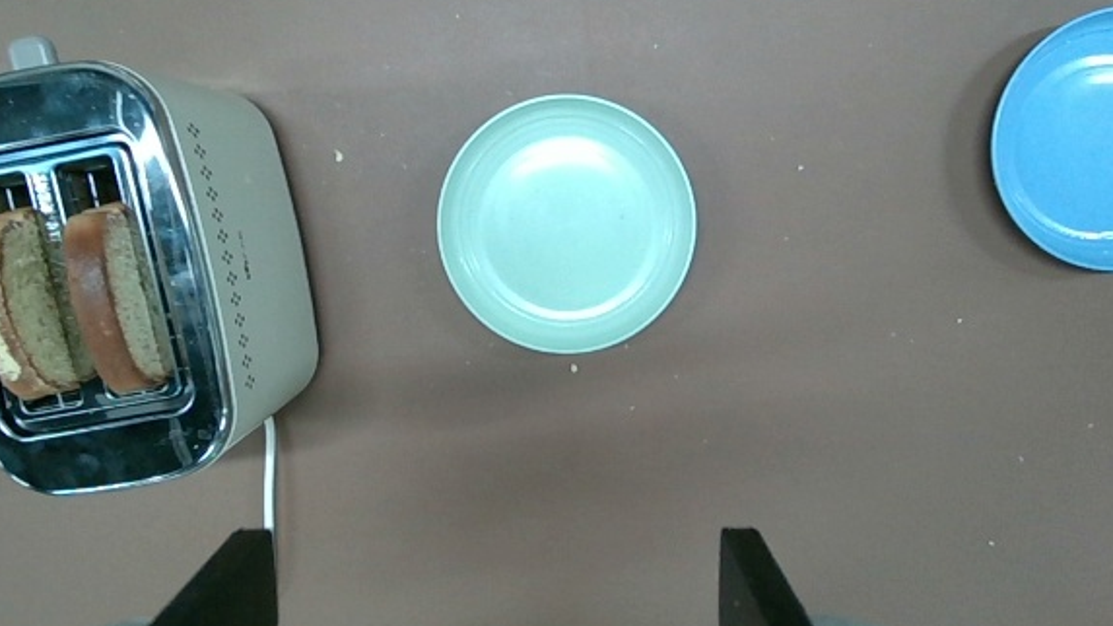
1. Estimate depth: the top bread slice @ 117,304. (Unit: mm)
about 400mm
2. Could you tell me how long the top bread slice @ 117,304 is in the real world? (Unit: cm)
about 10.0cm
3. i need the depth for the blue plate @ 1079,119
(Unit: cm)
about 57.4cm
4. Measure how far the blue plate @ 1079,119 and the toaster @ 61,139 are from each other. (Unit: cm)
about 70.0cm
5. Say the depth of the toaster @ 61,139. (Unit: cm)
about 41.7cm
